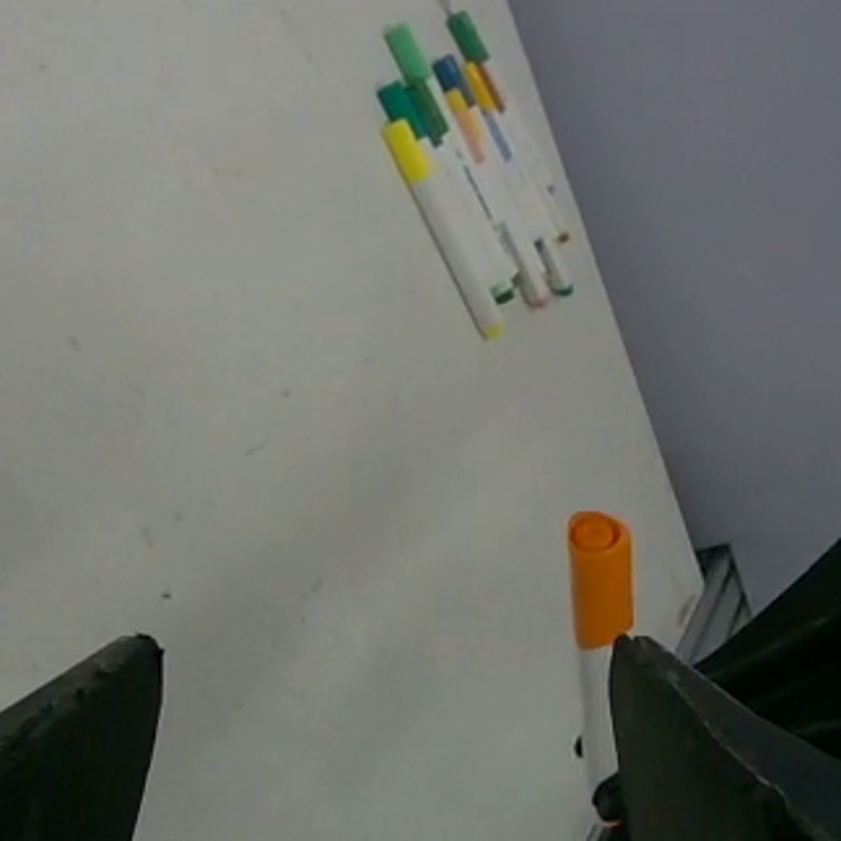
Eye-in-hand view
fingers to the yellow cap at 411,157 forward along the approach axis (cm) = 37.5
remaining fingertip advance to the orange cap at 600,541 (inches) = 1.6
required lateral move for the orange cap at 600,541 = right
